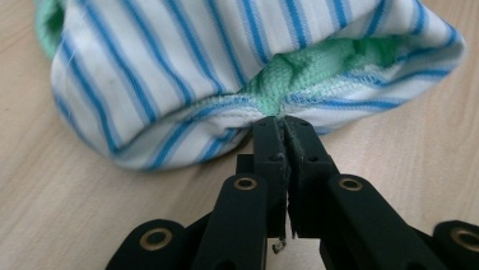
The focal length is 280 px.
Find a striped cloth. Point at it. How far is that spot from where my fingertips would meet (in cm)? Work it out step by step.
Where the fingertips would meet: at (279, 140), depth ≈ 11.4 cm
Striped cloth: at (200, 50), depth ≈ 8.8 cm
Ahead = object depth - fingertip depth = 8.8 - 11.4 = -2.6 cm
Right of the fingertips ≈ -2.7 cm
Down from the fingertips ≈ -3.0 cm
Straight-line distance = √(ahead² + right² + down²) = √((-2.6)² + (-2.7)² + (-3.0)²) = 4.8 cm
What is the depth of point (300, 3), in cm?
9.8
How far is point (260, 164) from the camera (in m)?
0.074
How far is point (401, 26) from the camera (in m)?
0.090
